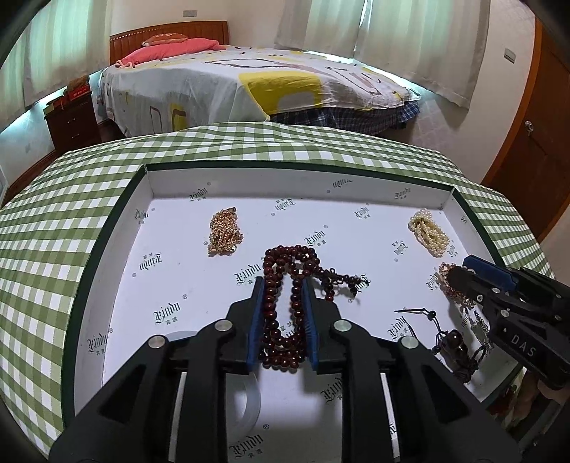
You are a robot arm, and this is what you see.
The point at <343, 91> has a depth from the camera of 50.5 centimeters.
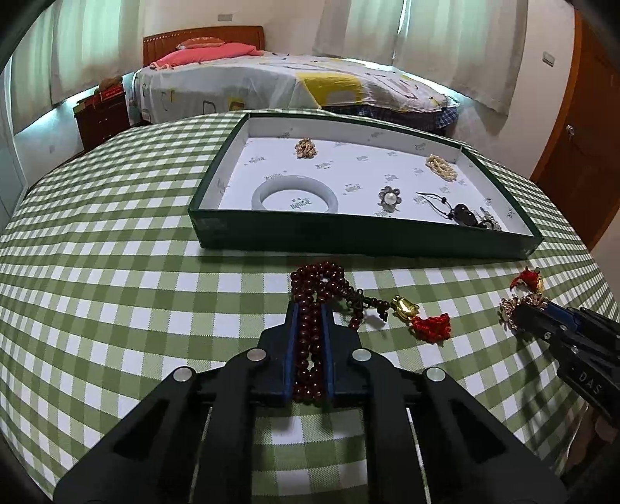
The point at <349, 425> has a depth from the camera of 9.1 centimeters.
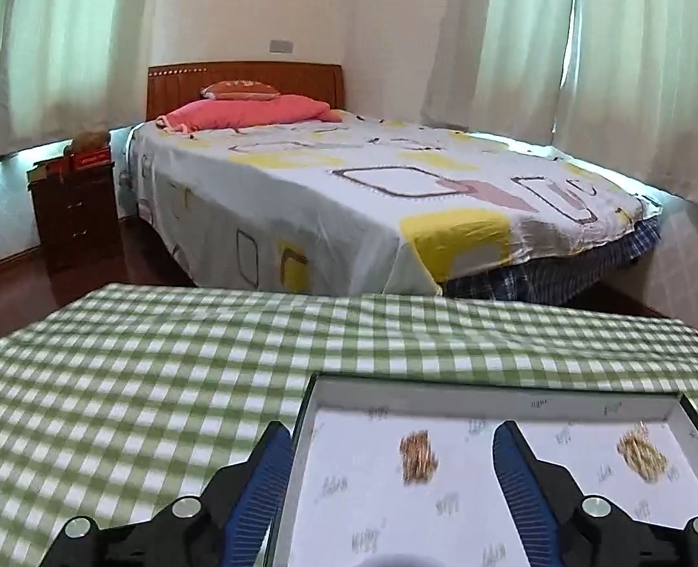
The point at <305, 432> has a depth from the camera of 24.7 centimeters.
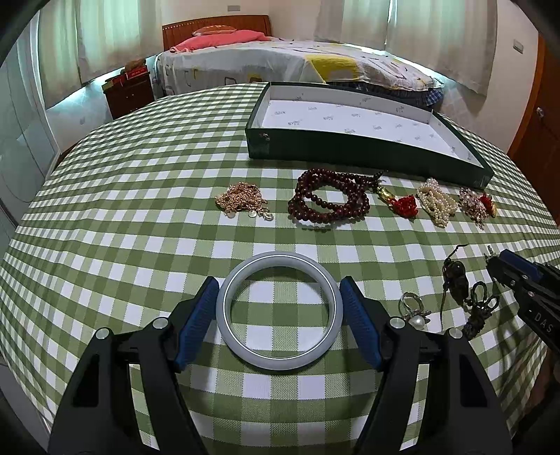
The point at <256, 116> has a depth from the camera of 23.2 centimeters.
